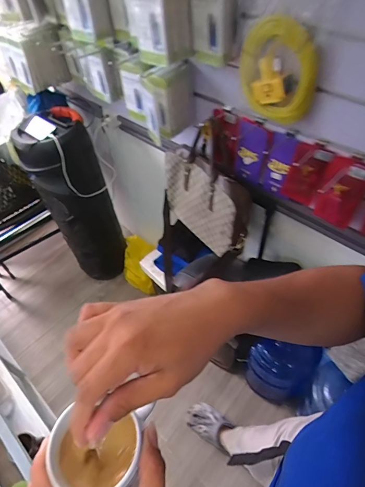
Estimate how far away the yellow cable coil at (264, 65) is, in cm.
62.6
